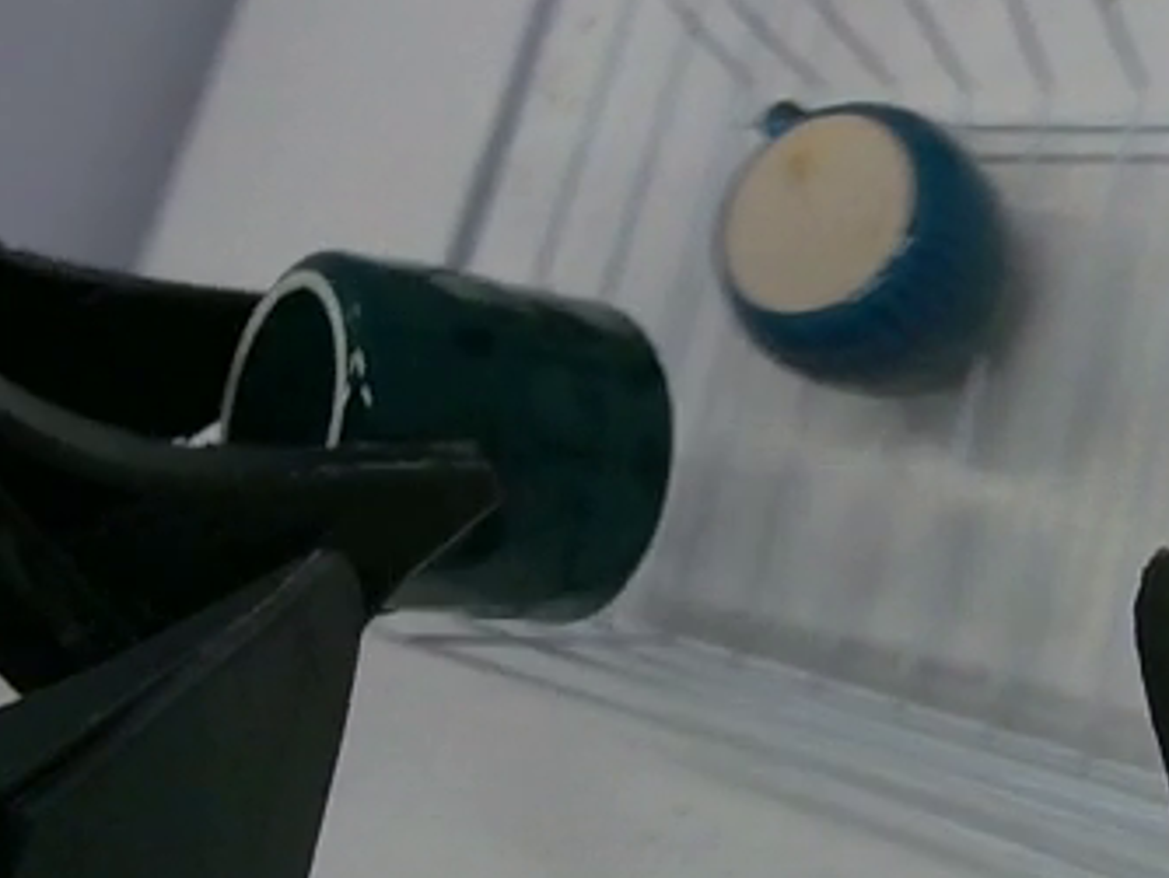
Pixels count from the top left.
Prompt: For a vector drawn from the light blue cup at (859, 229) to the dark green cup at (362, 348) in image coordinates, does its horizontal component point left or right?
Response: left

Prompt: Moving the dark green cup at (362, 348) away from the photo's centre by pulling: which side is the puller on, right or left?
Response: left

